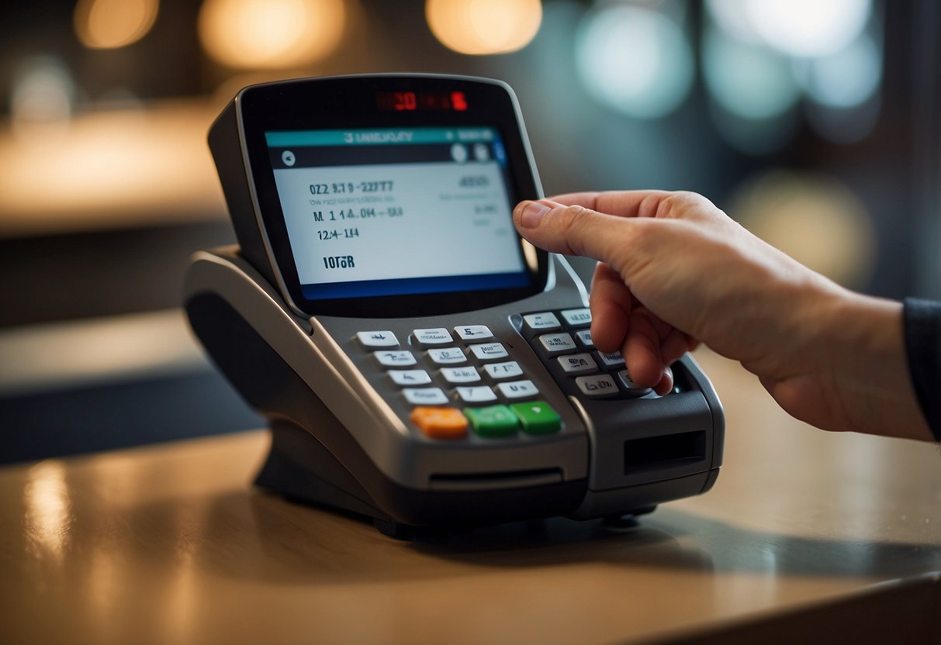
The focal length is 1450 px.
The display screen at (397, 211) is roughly 8.9cm across.
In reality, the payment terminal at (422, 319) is 14.5cm wide.
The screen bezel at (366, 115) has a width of 12.8cm.
